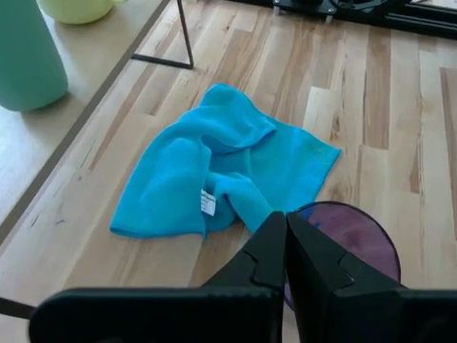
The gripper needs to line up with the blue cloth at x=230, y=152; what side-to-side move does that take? Approximately 5.2 cm to the left.
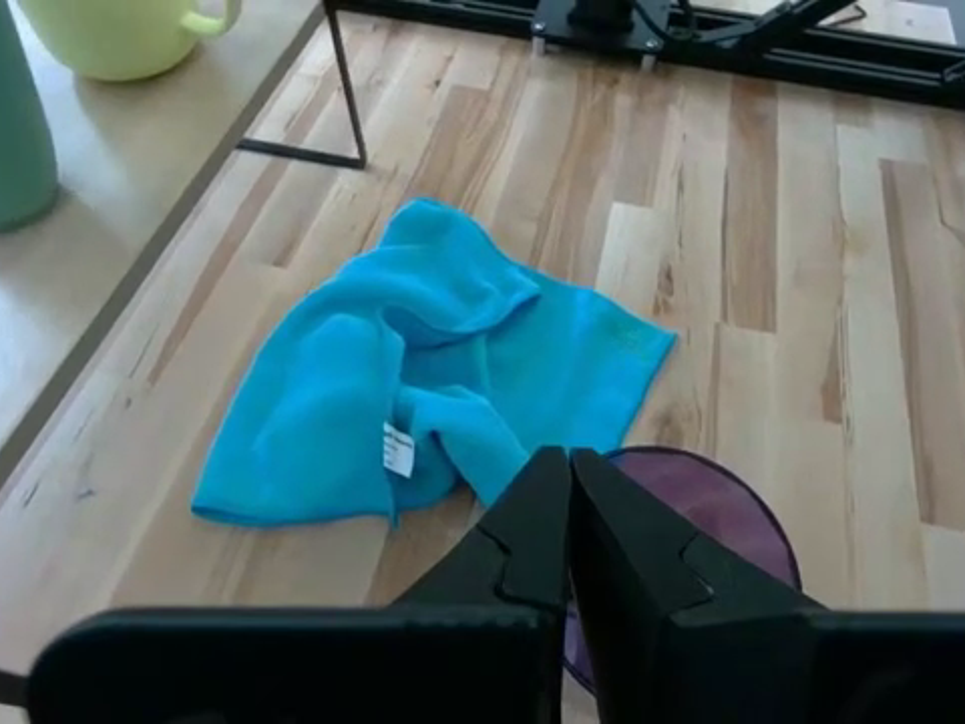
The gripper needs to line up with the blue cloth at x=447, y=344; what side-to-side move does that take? Approximately 5.6 cm to the left.
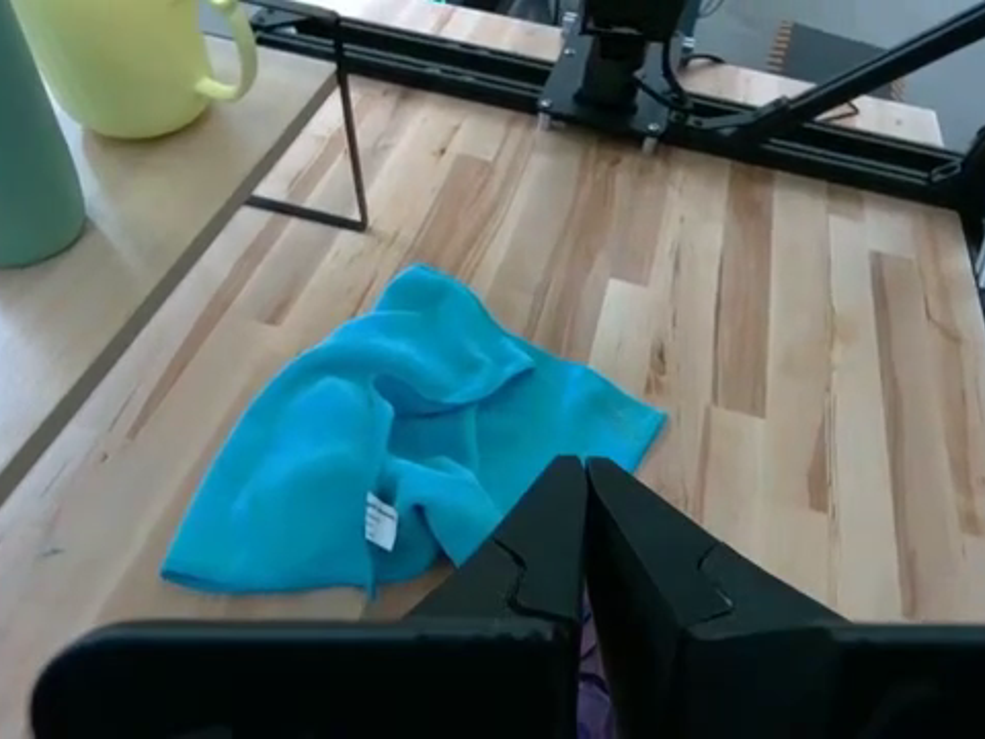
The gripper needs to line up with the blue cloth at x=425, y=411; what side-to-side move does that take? Approximately 7.9 cm to the left.
